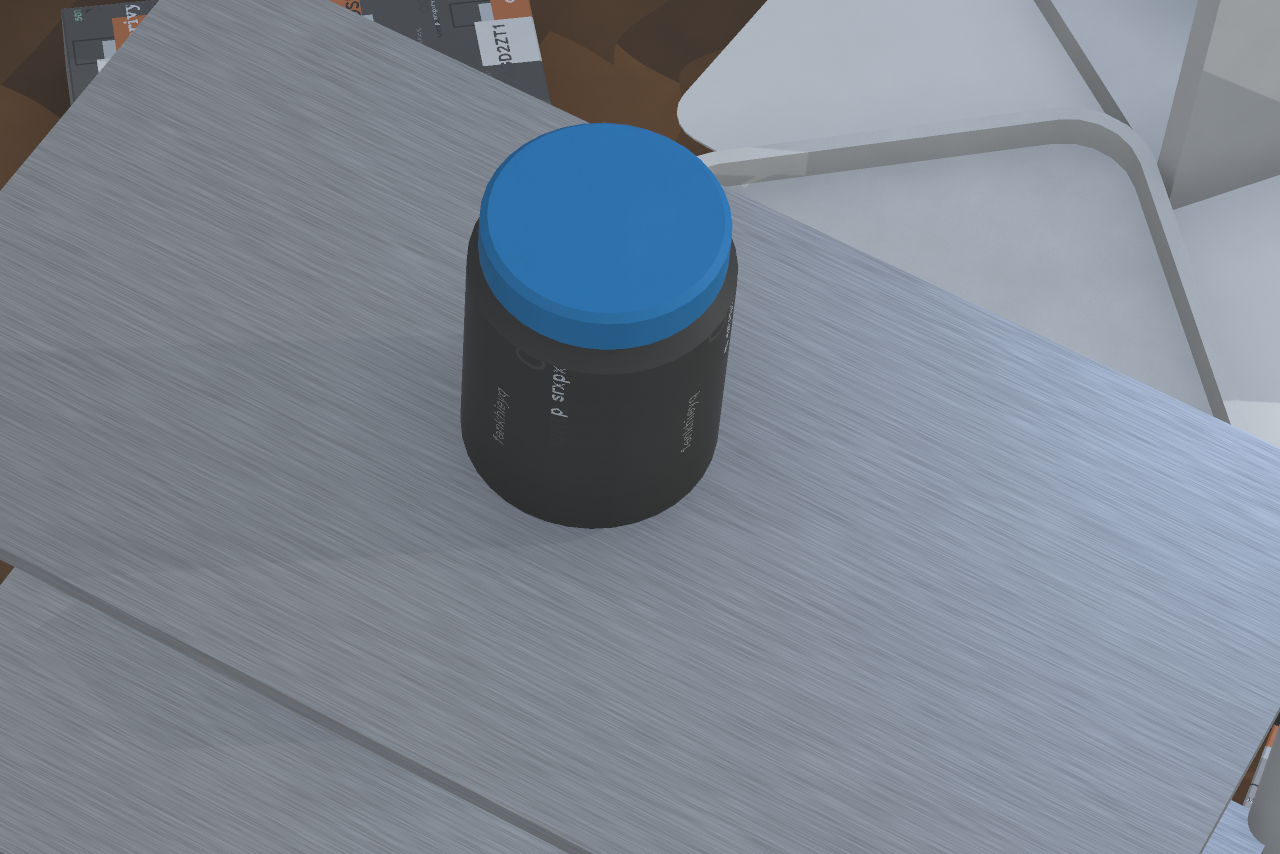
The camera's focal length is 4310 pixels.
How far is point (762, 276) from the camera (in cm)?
121.9
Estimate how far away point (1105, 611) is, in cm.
116.1
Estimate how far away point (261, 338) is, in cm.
119.7
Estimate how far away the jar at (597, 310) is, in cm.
119.2
